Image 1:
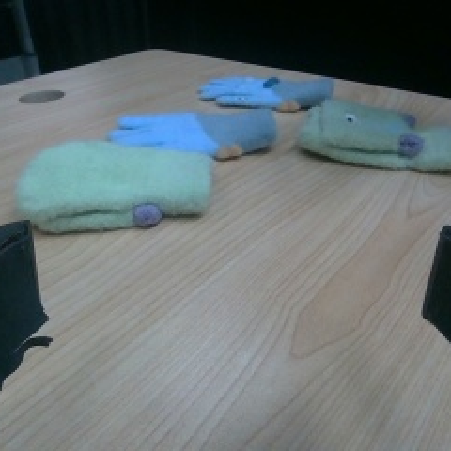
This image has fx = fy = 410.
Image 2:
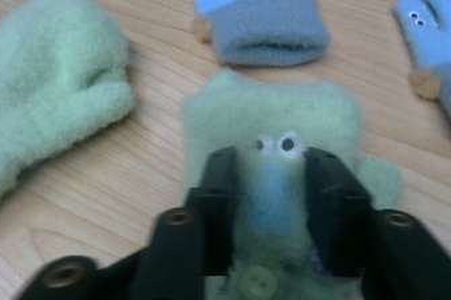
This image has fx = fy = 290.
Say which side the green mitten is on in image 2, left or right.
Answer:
Left
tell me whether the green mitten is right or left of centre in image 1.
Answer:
Left
